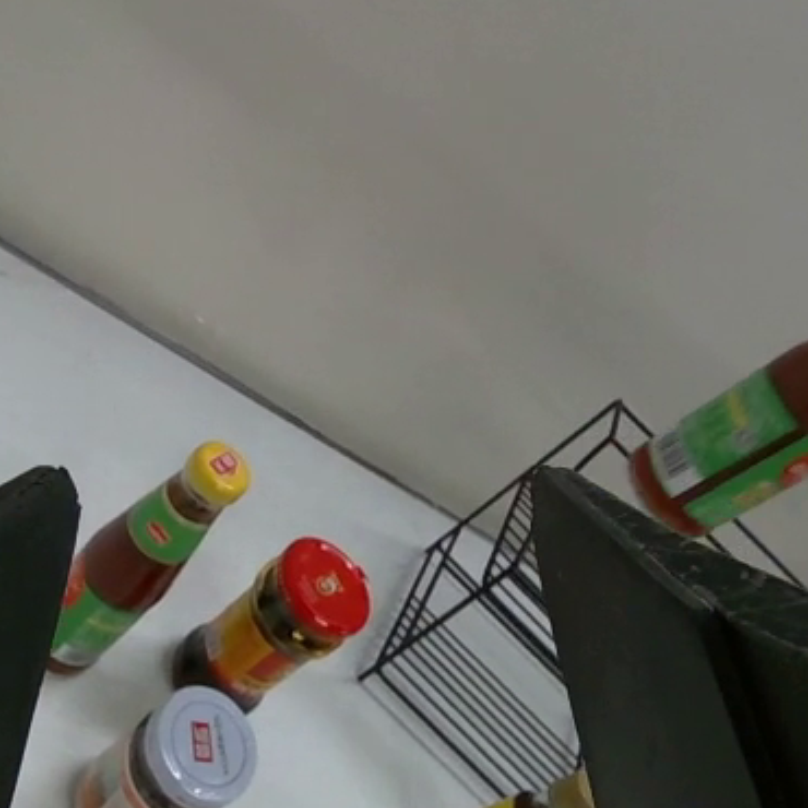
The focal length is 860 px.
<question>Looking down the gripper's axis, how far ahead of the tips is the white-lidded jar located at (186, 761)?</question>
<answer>Around 4.1 centimeters to go.</answer>
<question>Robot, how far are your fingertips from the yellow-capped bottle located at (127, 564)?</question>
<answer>32.9 centimeters, roughly.</answer>
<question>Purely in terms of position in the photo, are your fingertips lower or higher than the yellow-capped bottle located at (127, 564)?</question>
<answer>The fingertips are higher in the photo.</answer>
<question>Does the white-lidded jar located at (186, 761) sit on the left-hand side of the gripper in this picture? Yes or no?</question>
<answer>Yes</answer>
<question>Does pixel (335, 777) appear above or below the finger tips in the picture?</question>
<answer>Pixel (335, 777) appears below the finger tips in the picture.</answer>
